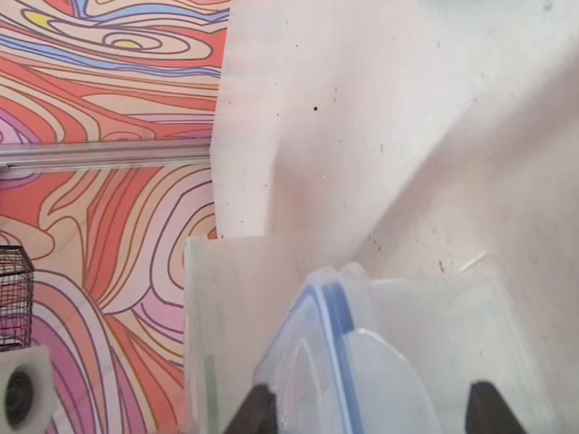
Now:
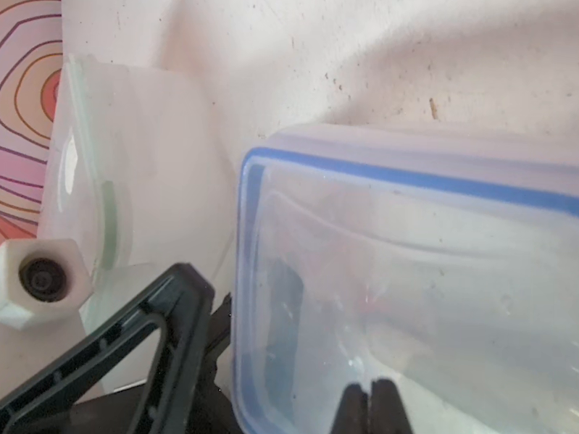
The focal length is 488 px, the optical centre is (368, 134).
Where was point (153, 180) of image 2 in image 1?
[248, 347]
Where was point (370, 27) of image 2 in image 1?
[390, 193]
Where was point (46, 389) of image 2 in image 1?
moved
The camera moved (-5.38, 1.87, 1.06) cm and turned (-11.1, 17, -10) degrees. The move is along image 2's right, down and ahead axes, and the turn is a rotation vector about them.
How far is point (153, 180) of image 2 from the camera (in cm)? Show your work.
Same point in image 1: (248, 347)
Lens distortion: small, but non-square pixels can throw off triangulation
Depth ≈ 25.0 cm
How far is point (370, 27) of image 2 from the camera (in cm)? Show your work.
Same point in image 1: (390, 193)
Lens distortion: small, but non-square pixels can throw off triangulation
Depth ≈ 19.2 cm
